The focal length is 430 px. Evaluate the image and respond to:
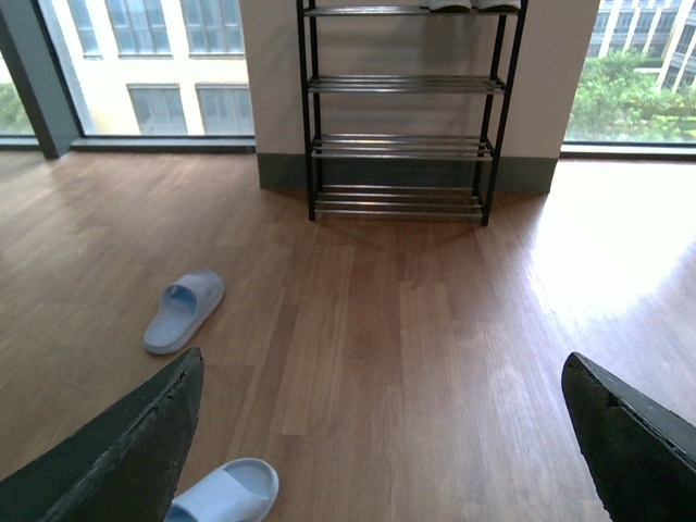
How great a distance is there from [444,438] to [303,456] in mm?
211

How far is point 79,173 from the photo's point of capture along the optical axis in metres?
1.56

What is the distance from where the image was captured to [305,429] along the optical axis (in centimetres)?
66.9

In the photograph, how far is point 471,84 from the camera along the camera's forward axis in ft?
3.77

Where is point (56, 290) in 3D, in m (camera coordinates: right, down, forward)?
(-0.654, 0.055, 0.960)

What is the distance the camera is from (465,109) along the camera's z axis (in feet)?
4.09

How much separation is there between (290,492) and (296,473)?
27 mm

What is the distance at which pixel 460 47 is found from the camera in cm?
114.0

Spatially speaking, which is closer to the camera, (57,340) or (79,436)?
(79,436)

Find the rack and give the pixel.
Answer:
(398,108)

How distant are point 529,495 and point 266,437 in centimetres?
37.9

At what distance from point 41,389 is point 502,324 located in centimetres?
84.9

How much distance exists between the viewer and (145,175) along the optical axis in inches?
60.49

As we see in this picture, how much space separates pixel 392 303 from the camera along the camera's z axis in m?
0.92

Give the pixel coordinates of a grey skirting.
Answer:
(402, 173)

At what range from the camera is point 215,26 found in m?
1.58

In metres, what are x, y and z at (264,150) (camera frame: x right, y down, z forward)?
(-0.257, -0.355, 1.330)

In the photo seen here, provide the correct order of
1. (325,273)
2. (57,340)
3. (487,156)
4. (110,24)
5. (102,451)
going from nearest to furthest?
(102,451) → (57,340) → (325,273) → (487,156) → (110,24)

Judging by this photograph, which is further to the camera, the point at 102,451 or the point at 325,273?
the point at 325,273
